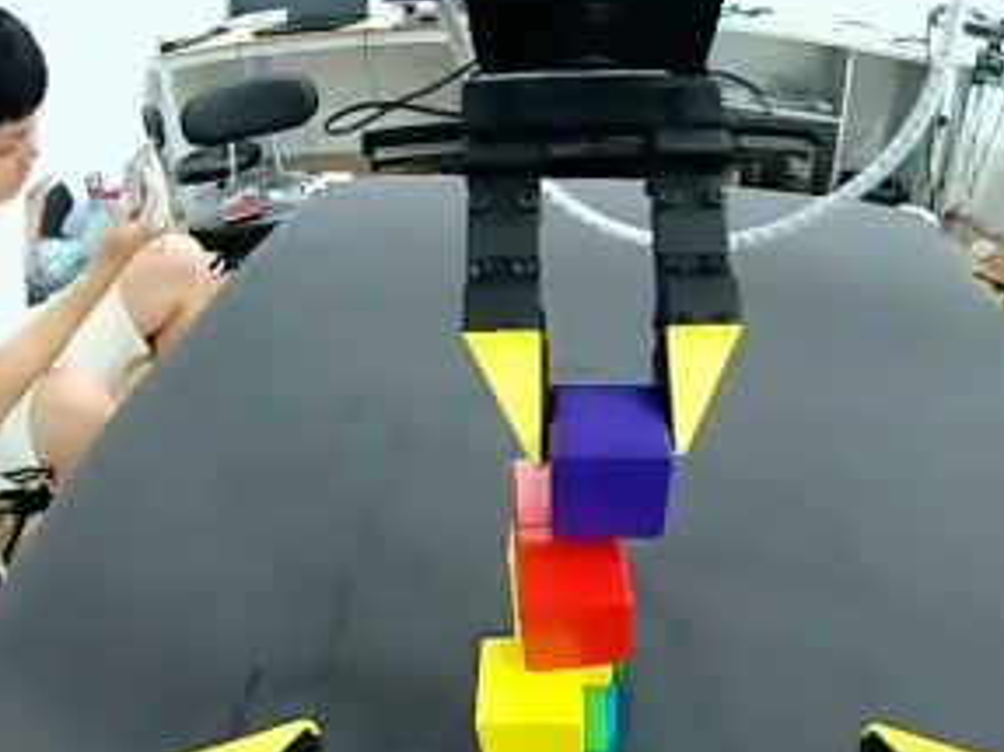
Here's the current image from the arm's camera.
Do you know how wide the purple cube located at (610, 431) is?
31 mm

